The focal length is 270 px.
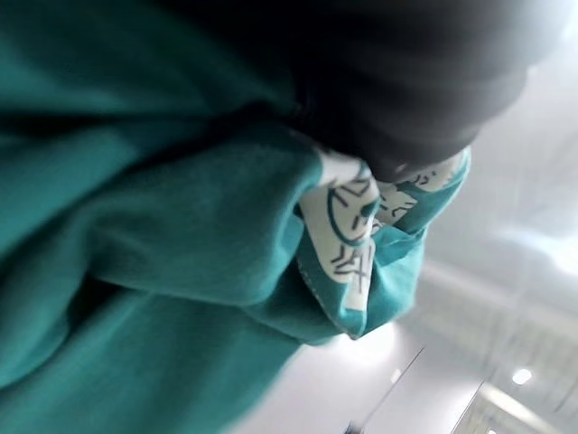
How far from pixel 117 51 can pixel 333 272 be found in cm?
6.7

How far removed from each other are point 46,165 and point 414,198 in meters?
0.106

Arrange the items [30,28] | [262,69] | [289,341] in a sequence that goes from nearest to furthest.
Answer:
[30,28] → [262,69] → [289,341]

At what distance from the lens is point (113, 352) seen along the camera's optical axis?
75 mm

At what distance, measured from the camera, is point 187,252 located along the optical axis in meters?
0.062

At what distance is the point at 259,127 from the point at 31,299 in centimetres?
6.0

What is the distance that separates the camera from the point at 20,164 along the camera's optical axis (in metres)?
0.047

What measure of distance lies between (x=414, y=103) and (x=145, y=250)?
0.232 ft

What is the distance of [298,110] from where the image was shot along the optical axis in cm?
7.2

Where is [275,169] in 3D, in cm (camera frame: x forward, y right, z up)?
(6.1, -0.5, 1.3)

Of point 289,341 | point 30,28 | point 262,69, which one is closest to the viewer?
point 30,28

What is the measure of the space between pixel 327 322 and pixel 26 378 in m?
0.078

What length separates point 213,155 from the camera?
5.9cm

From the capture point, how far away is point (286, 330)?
0.086 metres

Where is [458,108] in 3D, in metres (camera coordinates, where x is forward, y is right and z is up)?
(0.065, 0.038, 0.028)

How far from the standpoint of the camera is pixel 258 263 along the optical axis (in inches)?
2.42

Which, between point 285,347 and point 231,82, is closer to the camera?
point 231,82

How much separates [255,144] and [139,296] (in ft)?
0.165

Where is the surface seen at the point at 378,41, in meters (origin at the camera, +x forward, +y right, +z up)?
(0.055, 0.017, 0.037)

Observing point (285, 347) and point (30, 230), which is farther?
point (285, 347)

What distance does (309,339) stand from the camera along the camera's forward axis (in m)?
0.091

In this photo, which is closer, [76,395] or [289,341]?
[76,395]

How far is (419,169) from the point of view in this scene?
8.2 cm
